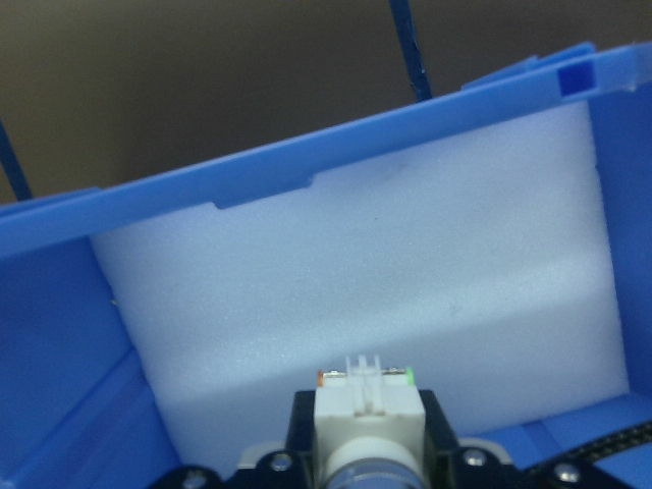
(1) Figure out the depth difference between the spot at (16, 195) and the closer spot at (404, 393)
In cm, please. Leave out the unit.
Solution: 13.5
(2) What's the distance from my viewpoint to the spot at (112, 409)? In cm, please. Leave out the unit.
Solution: 23.9
(3) Let me know whether the spot at (137, 84) is farther from the camera than 60 centimeters. Answer yes or no.
Solution: No
(4) the depth at the spot at (629, 278)? In cm, please. Leave out the unit.
Solution: 25.5
